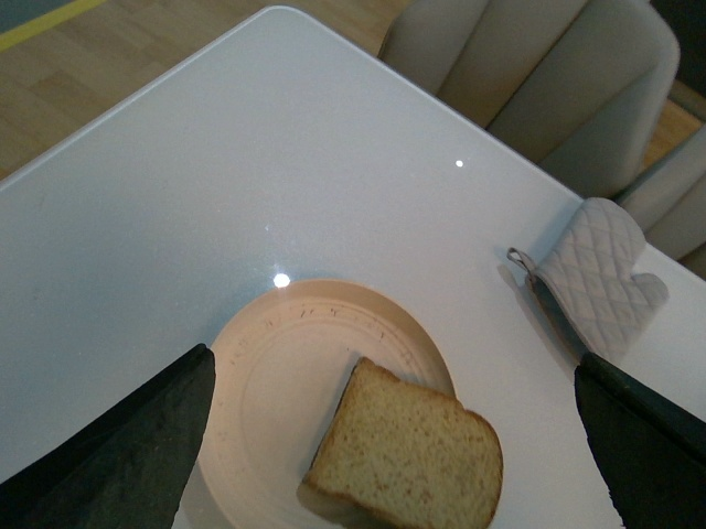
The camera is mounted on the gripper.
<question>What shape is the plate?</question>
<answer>The plate is round.</answer>
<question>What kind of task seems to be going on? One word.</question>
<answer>Serving</answer>
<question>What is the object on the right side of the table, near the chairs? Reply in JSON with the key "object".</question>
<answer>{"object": "oven mitt"}</answer>
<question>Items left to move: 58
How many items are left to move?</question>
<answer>There are 58 items left to move.</answer>
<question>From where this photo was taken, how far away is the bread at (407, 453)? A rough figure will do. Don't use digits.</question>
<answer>thirty-four centimetres</answer>
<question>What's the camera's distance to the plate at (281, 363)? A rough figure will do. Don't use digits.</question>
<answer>thirty-seven centimetres</answer>
